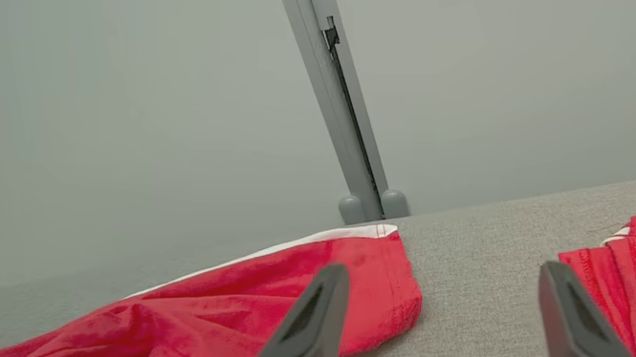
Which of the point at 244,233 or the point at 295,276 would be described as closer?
the point at 295,276

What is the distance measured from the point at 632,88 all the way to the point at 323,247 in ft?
1.65

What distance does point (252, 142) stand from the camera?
0.77 meters

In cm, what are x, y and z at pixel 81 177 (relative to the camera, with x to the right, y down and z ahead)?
(-36.9, 0.2, 86.6)

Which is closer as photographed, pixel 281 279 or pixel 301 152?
pixel 281 279

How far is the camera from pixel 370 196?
0.74 m

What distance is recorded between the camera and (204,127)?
77.6cm

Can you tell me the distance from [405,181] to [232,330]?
49.0 cm

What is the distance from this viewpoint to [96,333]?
26.7cm

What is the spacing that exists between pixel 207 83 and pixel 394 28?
28.3 cm

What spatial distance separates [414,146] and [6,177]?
2.207 feet

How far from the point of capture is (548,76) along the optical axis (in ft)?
1.98

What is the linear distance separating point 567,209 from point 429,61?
0.37 m

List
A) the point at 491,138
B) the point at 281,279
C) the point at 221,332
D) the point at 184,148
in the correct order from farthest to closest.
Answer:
the point at 184,148, the point at 491,138, the point at 281,279, the point at 221,332

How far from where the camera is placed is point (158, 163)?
81.9 cm

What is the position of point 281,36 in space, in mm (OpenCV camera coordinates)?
(-45, -193, 698)

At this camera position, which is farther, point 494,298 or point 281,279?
point 281,279

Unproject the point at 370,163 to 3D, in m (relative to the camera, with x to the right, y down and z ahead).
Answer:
(0.078, -0.024, 0.723)

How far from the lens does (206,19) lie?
2.354 ft

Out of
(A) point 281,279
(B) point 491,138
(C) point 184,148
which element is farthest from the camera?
(C) point 184,148

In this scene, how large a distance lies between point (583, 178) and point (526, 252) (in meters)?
0.42

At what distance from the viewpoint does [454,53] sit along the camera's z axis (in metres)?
0.63

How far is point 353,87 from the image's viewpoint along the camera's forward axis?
690mm
